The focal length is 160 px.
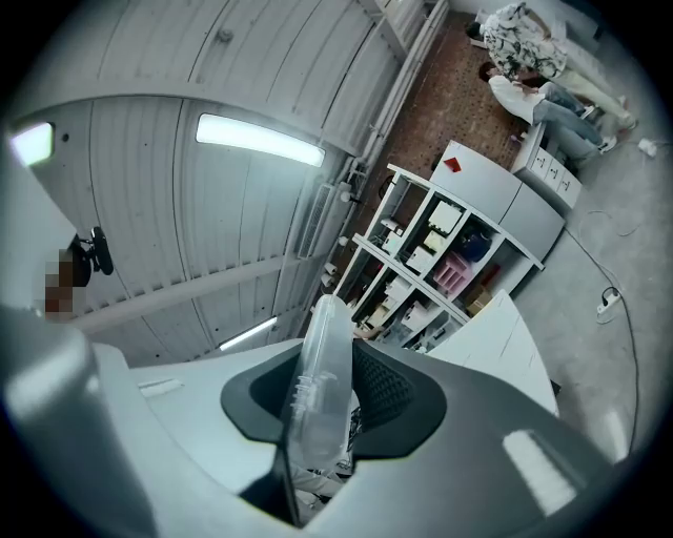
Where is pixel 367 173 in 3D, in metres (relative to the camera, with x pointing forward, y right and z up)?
(2.231, 0.465, 1.400)

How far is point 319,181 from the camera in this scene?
1.689 metres

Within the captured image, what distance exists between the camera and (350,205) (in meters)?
2.579

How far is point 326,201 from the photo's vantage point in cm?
214.4

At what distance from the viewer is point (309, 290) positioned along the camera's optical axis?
397.9 centimetres

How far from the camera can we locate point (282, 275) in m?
2.584

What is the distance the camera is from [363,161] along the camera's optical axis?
202.0 cm

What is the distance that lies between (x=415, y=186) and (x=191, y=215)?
271.7 centimetres

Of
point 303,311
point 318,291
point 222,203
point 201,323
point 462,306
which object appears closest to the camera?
point 222,203

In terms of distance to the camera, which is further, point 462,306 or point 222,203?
point 462,306

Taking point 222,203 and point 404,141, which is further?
point 404,141

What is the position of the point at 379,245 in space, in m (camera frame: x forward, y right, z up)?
(2.230, 0.601, 0.278)

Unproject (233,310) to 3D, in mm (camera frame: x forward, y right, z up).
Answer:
(2479, -1839, -819)

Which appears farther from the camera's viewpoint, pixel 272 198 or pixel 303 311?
pixel 303 311

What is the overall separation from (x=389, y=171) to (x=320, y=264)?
2.316 m

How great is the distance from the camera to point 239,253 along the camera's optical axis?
1.922m

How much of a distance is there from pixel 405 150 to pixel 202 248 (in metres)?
2.953

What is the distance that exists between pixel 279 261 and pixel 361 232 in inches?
57.90

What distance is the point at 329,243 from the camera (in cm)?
290.3

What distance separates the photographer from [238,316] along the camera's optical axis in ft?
8.796

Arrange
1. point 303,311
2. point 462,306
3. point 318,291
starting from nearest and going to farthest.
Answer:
point 462,306, point 318,291, point 303,311

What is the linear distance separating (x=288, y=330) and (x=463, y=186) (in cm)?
580.5

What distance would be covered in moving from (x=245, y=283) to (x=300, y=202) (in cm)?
154.2
